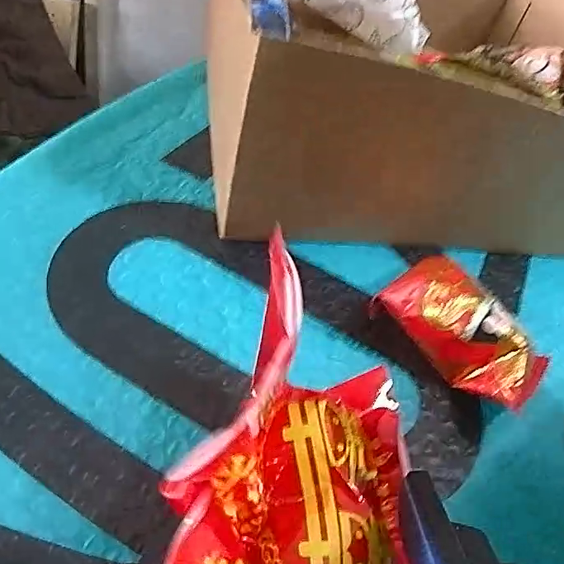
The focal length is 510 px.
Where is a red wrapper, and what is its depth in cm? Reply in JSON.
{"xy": [460, 325], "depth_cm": 15.8}
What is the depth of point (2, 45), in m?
0.504
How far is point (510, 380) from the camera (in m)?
0.155
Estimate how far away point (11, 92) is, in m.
0.535
